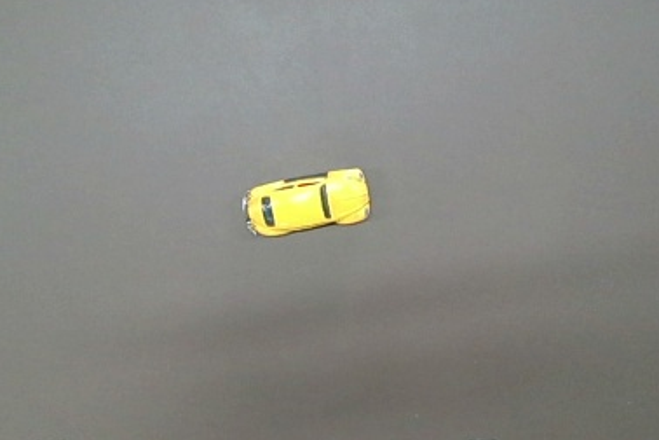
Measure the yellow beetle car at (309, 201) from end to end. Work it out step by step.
True size ≈ 11.1 cm
Edge pixels: (243, 212), (369, 193)
Size in the image = √((369 - 243)² + (212 - 193)²) = 127 px
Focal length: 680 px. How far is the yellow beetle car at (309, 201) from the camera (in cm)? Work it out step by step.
Depth = focal length × true size / size in the image = 680 × 11.1 / 127 = 59.4 cm
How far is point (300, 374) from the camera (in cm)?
61.9
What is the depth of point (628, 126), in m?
0.59
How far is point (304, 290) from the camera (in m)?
0.61
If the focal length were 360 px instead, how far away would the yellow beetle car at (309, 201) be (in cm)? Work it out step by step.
Depth = focal length × true size / size in the image = 360 × 11.1 / 127 = 31.5 cm
